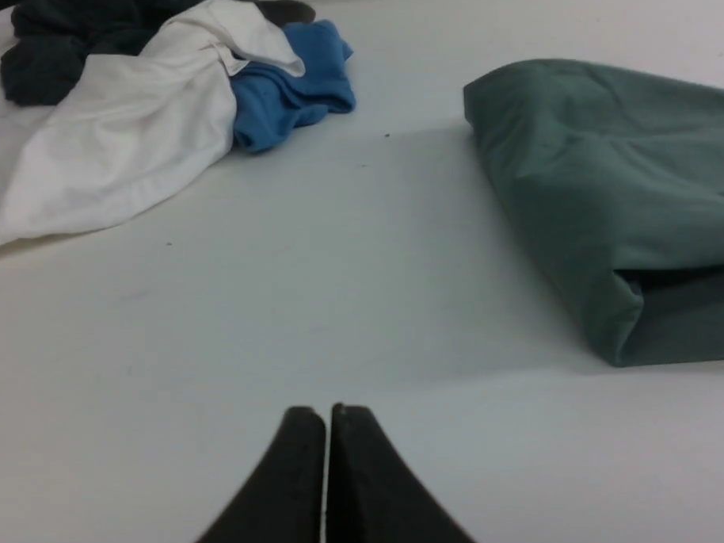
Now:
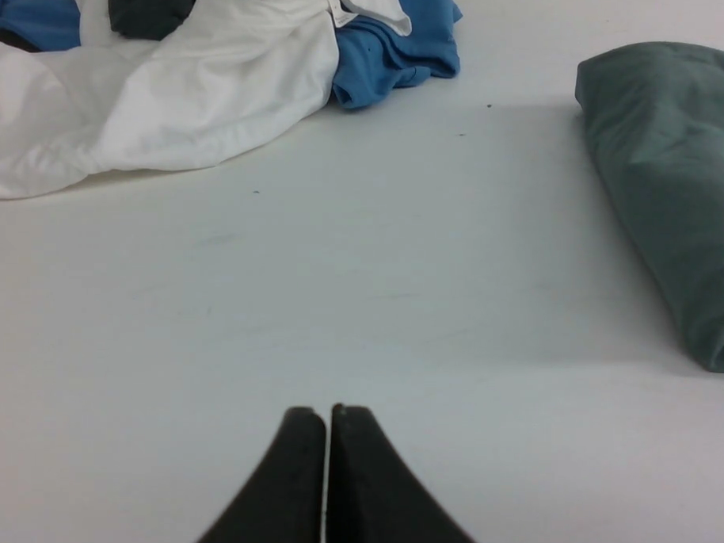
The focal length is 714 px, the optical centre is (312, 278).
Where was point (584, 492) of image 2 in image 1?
[508, 499]
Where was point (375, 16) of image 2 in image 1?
[267, 61]
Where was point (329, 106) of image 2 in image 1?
[233, 152]
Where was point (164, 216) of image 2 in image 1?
[76, 280]
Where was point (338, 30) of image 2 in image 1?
[232, 78]
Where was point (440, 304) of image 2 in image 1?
[357, 333]
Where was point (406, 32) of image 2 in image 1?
[300, 73]
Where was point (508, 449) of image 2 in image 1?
[433, 467]
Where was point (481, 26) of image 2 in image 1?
[374, 58]
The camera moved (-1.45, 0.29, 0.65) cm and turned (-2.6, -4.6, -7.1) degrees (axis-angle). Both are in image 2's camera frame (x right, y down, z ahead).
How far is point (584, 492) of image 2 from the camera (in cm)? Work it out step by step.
Same point in image 1: (508, 499)
Lens distortion: small
With the camera's turn undone = (508, 499) rotated by (2.6, 4.6, 7.1) degrees = (540, 495)
Parallax in x = 540 − 584 = -44 px
Pixels from centre = 540 − 312 = 228 px
Depth = (focal length × move right − pixels from centre × move ahead) / parallax = (714 × (-1.45) − 228 × 0.65) / (-44) = (-1035.3 − 148.2) / (-44) = -1183.5 / (-44) = 26.9 cm
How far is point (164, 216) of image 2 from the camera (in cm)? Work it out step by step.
Same point in image 1: (76, 280)
Lens distortion: small
With the camera's turn undone = (76, 280) rotated by (2.6, 4.6, 7.1) degrees = (141, 223)
Parallax in x = 141 − 164 = -23 px
Pixels from centre = 141 − 312 = -171 px
Depth = (focal length × move right − pixels from centre × move ahead) / parallax = (714 × (-1.45) − (-171) × 0.65) / (-23) = (-1035.3 − (-111.15)) / (-23) = -924.15 / (-23) = 40.2 cm
